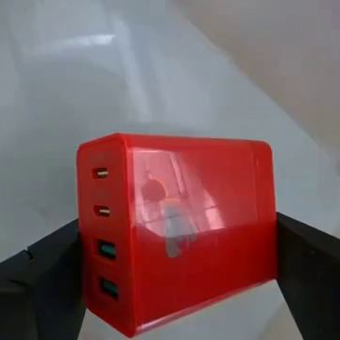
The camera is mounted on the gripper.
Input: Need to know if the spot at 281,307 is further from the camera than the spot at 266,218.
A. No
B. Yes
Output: B. Yes
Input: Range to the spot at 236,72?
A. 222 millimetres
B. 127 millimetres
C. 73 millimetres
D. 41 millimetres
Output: B. 127 millimetres
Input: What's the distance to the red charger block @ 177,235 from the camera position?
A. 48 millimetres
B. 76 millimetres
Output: B. 76 millimetres
